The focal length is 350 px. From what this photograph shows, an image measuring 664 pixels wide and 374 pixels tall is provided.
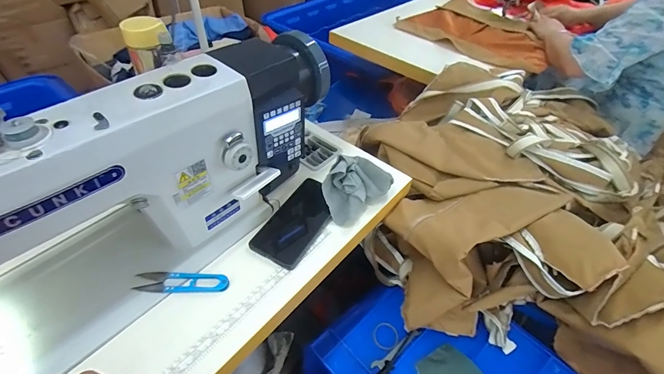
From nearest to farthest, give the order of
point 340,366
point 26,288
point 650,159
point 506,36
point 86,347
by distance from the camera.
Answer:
point 86,347
point 26,288
point 340,366
point 650,159
point 506,36

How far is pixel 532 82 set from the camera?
125.0cm

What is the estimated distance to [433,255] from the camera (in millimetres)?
564

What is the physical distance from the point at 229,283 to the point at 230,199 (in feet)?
0.387

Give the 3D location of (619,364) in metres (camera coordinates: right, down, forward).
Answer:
(0.510, 0.315, 0.621)

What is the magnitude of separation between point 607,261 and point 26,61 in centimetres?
245.4

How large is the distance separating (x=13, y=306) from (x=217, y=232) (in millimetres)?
250

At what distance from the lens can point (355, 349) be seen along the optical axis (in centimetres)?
67.3

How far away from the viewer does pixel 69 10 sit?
177.7 cm

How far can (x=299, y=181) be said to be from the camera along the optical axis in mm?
598

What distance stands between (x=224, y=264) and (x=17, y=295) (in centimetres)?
25.0

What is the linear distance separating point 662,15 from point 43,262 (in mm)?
1283

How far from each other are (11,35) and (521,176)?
2.242 metres

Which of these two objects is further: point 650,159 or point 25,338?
point 650,159

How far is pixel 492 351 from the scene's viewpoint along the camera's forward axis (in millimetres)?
691

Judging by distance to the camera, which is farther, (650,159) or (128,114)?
(650,159)

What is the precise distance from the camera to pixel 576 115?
92.1 cm

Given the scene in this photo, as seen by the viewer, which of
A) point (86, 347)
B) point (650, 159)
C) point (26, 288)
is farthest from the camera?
point (650, 159)

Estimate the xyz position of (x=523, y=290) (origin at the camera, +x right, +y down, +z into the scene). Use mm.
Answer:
(322, 174, 589)

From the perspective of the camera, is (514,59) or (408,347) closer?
(408,347)

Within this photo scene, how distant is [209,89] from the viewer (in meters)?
0.395

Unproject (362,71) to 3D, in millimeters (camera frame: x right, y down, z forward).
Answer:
(108, -405, 1233)

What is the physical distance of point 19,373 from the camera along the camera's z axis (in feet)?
1.249
